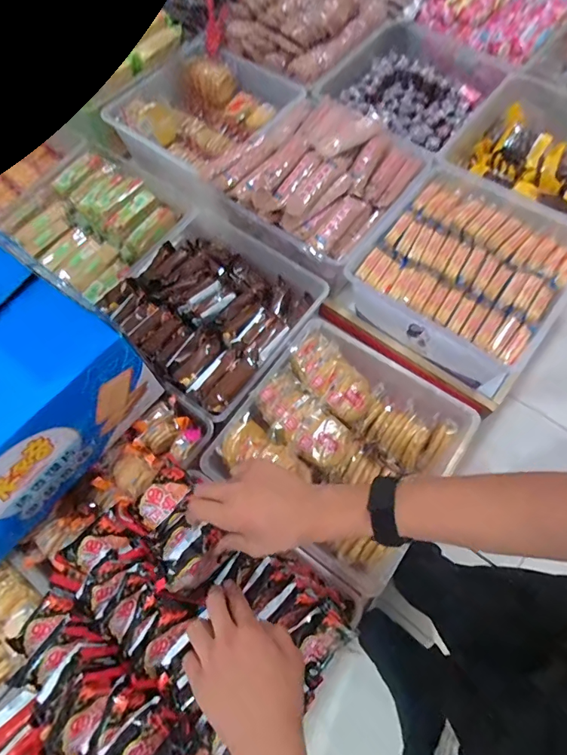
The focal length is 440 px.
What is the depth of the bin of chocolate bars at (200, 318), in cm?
70.9
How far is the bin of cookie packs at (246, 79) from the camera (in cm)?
80.5
